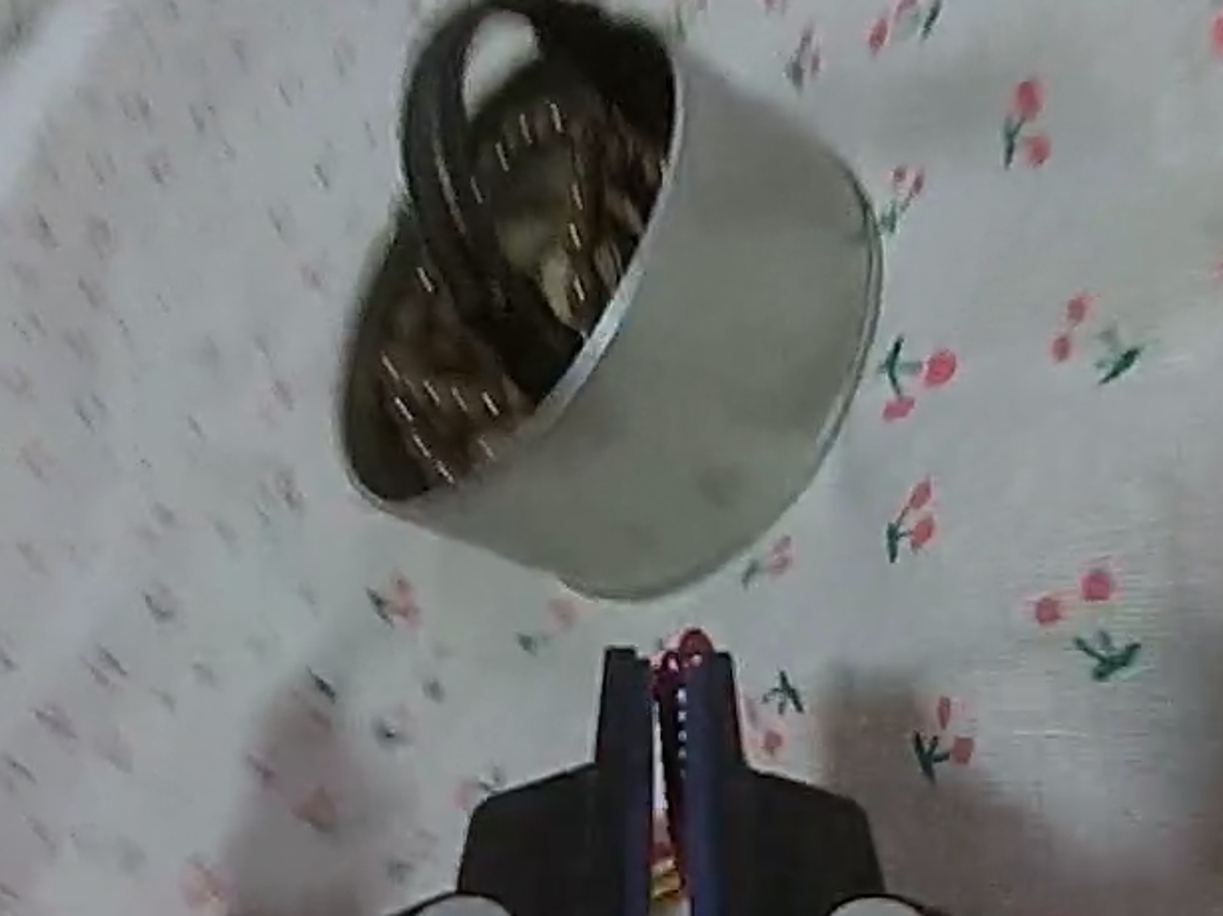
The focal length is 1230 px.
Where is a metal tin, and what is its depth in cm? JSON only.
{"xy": [701, 400], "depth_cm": 19.4}
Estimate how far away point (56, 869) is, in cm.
37.6
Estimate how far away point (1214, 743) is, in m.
0.122
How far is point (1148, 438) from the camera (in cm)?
14.1
